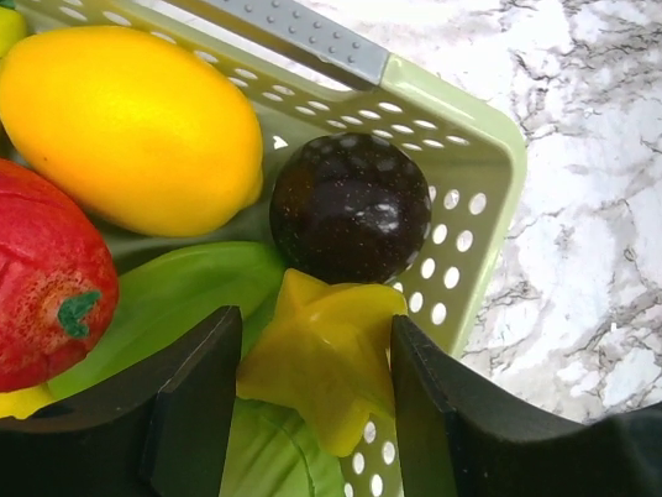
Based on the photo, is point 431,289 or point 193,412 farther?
point 431,289

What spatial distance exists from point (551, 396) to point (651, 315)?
0.323 ft

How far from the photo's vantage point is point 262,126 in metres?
0.214

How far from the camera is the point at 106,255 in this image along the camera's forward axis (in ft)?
0.467

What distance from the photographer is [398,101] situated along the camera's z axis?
0.157 meters

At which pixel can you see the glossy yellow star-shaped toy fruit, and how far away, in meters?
(327,365), 0.132 meters

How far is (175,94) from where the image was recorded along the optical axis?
0.146m

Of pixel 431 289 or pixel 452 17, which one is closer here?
pixel 431 289

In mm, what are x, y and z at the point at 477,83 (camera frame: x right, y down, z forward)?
(76, -86, 254)

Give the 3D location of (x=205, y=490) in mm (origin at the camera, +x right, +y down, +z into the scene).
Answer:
(-28, 54, 105)

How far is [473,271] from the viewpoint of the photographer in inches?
6.91

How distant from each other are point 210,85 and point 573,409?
1.036 ft

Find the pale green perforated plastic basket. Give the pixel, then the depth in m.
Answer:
(460, 148), 0.178 m

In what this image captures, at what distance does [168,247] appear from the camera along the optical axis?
0.195m

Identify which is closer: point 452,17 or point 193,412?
point 193,412

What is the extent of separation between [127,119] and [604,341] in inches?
12.83

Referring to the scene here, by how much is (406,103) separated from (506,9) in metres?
0.142

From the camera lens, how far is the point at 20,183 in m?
0.129

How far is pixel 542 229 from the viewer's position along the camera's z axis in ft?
0.946
